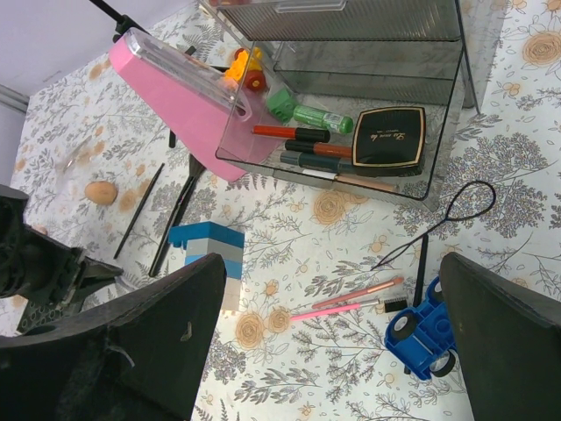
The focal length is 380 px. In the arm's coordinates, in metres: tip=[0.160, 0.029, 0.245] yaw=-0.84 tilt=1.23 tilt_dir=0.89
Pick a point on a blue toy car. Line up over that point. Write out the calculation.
Blue toy car: pixel (419, 335)
Spot straight below the gripper: (434, 302)
Error right in the image ≈ -0.017 m
Error up in the image ≈ -0.026 m
Image right, in the arm's axes = (cos(yaw), sin(yaw)) = (cos(-0.84), sin(-0.84)) = (0.667, -0.745)
Image up, in the arm's axes = (-sin(yaw), cos(yaw)) = (0.745, 0.667)
Move = error right · image right + error up · image up = -0.017 · (0.667, -0.745) + (-0.026) · (0.745, 0.667) = (-0.031, -0.005) m
Goal = tip + move = (0.160, 0.029) + (-0.031, -0.005) = (0.129, 0.024) m
Length of the move = √((-0.031)² + (-0.005)²) = 0.031 m
Lined up to begin with (within 0.02 m)? 0.031 ≥ 0.02, so no
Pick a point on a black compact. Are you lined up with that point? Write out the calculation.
Black compact: pixel (391, 127)
Spot straight below the gripper: (434, 302)
Error right in the image ≈ -0.019 m
Error up in the image ≈ 0.154 m
Image right, in the arm's axes = (cos(yaw), sin(yaw)) = (cos(-0.84), sin(-0.84)) = (0.667, -0.745)
Image up, in the arm's axes = (-sin(yaw), cos(yaw)) = (0.745, 0.667)
Move = error right · image right + error up · image up = -0.019 · (0.667, -0.745) + 0.154 · (0.745, 0.667) = (0.102, 0.117) m
Goal = tip + move = (0.160, 0.029) + (0.102, 0.117) = (0.262, 0.146) m
Length of the move = √(0.102² + 0.117²) = 0.155 m
Lined up (within 0.02 m)? 0.155 ≥ 0.02, so no
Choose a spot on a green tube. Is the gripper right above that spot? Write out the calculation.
Green tube: pixel (310, 116)
Spot straight below the gripper: (434, 302)
Error right in the image ≈ -0.107 m
Error up in the image ≈ 0.195 m
Image right, in the arm's axes = (cos(yaw), sin(yaw)) = (cos(-0.84), sin(-0.84)) = (0.667, -0.745)
Image up, in the arm's axes = (-sin(yaw), cos(yaw)) = (0.745, 0.667)
Move = error right · image right + error up · image up = -0.107 · (0.667, -0.745) + 0.195 · (0.745, 0.667) = (0.074, 0.210) m
Goal = tip + move = (0.160, 0.029) + (0.074, 0.210) = (0.234, 0.239) m
Length of the move = √(0.074² + 0.210²) = 0.223 m
Lined up (within 0.02 m)? 0.223 ≥ 0.02, so no
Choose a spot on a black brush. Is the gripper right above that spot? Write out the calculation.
Black brush: pixel (184, 195)
Spot straight below the gripper: (434, 302)
Error right in the image ≈ -0.345 m
Error up in the image ≈ 0.168 m
Image right, in the arm's axes = (cos(yaw), sin(yaw)) = (cos(-0.84), sin(-0.84)) = (0.667, -0.745)
Image up, in the arm's axes = (-sin(yaw), cos(yaw)) = (0.745, 0.667)
Move = error right · image right + error up · image up = -0.345 · (0.667, -0.745) + 0.168 · (0.745, 0.667) = (-0.105, 0.369) m
Goal = tip + move = (0.160, 0.029) + (-0.105, 0.369) = (0.055, 0.398) m
Length of the move = √((-0.105)² + 0.369²) = 0.384 m
Lined up (within 0.02 m)? 0.384 ≥ 0.02, so no
